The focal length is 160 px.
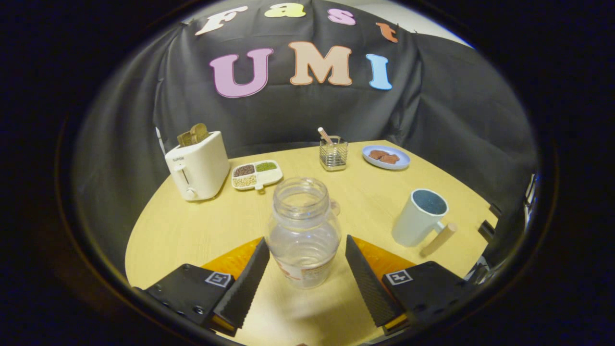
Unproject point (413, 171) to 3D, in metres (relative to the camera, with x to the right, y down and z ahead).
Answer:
(0.386, -0.035, 0.504)

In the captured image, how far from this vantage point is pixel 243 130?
0.67 m

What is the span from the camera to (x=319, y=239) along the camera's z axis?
0.11 m

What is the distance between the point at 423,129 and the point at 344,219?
1.11 meters

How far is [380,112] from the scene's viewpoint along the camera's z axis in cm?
80.4

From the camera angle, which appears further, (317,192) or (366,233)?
(366,233)

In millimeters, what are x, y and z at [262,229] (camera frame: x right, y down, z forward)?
(-95, 112, 282)

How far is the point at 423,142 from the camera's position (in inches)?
37.30

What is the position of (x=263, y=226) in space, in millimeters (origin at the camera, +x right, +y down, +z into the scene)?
(-95, 107, 291)

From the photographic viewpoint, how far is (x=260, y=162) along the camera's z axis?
0.52 m

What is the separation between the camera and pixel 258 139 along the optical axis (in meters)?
0.72

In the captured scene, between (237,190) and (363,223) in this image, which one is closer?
(363,223)

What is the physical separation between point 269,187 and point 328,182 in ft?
0.54

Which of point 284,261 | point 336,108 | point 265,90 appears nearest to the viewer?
point 284,261

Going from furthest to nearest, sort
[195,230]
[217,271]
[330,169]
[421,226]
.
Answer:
[330,169]
[195,230]
[421,226]
[217,271]

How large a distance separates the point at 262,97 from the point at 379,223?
720 mm

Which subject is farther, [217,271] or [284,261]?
[284,261]

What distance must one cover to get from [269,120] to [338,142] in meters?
0.39

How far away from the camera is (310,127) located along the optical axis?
0.76m

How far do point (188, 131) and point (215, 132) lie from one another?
10.0 cm

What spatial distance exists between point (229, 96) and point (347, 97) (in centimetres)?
58.6

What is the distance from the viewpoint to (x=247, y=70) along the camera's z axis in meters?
0.50

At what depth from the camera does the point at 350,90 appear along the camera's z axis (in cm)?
69.2
